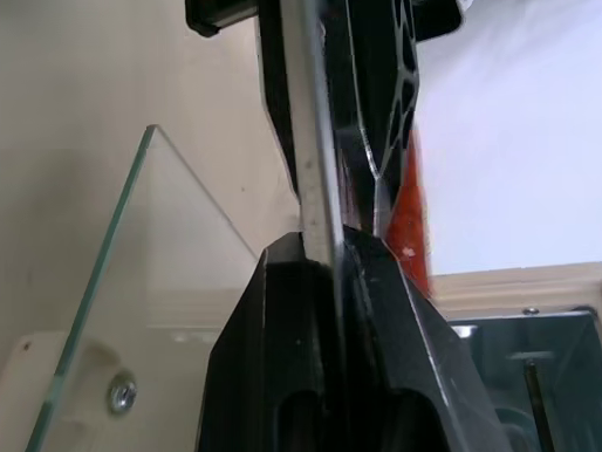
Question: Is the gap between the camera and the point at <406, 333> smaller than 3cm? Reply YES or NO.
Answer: NO

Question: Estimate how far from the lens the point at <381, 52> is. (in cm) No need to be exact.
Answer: 9

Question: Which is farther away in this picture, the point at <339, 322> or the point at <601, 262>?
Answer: point at <601, 262>

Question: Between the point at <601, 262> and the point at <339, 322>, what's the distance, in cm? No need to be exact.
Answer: 19

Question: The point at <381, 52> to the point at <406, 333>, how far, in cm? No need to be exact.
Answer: 6

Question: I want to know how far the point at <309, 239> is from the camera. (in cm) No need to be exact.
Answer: 7

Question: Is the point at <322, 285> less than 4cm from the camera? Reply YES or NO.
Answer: NO

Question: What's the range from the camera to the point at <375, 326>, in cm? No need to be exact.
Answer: 6

